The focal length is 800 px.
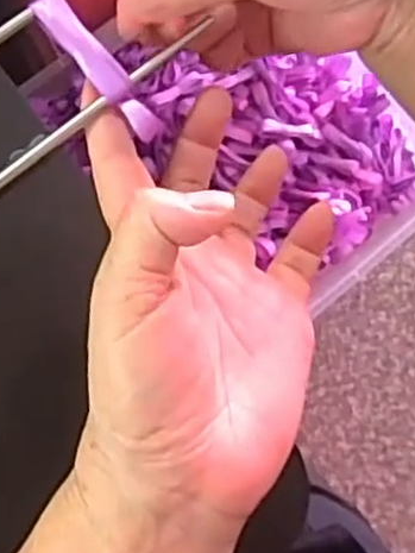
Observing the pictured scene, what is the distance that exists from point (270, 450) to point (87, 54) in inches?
6.19

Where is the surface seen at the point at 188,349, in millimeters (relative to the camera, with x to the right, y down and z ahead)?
(-6, 21, 251)

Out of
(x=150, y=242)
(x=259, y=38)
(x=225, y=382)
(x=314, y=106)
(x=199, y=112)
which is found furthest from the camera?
(x=314, y=106)

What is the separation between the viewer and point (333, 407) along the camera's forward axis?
3.647ft

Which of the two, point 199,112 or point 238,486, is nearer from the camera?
point 238,486

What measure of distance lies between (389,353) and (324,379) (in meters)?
0.10

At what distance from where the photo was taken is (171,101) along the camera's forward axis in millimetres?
666

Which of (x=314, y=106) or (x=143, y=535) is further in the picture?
(x=314, y=106)

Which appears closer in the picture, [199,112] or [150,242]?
[150,242]

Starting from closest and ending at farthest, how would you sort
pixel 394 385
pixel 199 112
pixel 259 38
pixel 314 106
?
pixel 199 112 → pixel 259 38 → pixel 314 106 → pixel 394 385

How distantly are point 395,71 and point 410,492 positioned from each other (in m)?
0.88

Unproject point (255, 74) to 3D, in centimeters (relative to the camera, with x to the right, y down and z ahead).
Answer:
(4.2, -17.6, 68.5)

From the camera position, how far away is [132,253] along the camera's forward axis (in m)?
0.24

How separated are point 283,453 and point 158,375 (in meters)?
0.05

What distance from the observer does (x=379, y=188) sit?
721mm

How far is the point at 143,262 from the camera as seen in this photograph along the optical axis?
0.796ft

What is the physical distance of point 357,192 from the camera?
723 millimetres

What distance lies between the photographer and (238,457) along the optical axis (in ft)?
0.86

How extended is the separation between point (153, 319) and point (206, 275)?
0.145 feet

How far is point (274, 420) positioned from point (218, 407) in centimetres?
2.1

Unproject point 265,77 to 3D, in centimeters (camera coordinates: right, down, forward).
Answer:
(5.0, -17.1, 68.1)

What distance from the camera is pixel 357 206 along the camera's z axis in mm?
715

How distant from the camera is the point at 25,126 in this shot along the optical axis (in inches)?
11.83
